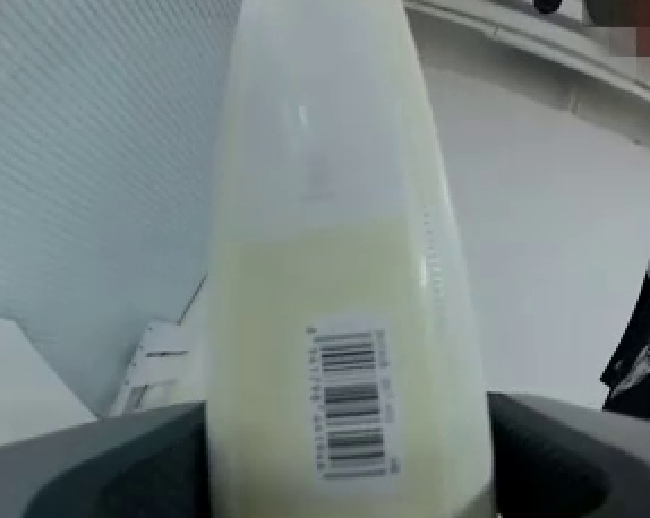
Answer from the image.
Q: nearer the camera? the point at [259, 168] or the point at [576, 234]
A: point at [259, 168]
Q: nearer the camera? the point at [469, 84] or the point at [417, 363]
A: point at [417, 363]
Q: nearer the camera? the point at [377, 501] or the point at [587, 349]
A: point at [377, 501]
